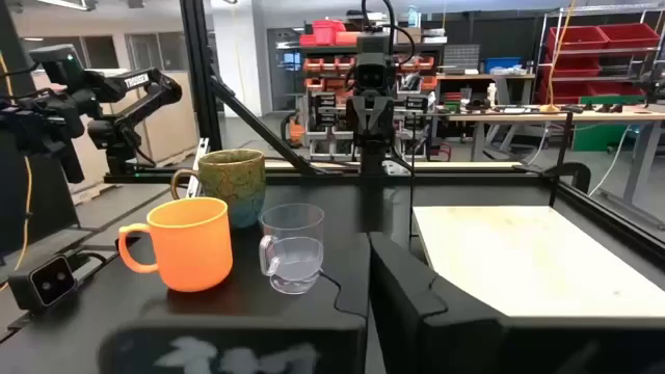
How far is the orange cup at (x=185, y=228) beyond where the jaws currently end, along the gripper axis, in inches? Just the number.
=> 8.5
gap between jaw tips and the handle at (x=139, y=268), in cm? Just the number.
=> 37.0
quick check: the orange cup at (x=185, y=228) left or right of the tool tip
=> left
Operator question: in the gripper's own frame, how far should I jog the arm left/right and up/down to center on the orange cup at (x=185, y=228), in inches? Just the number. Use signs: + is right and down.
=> (-6.6, 4.2)
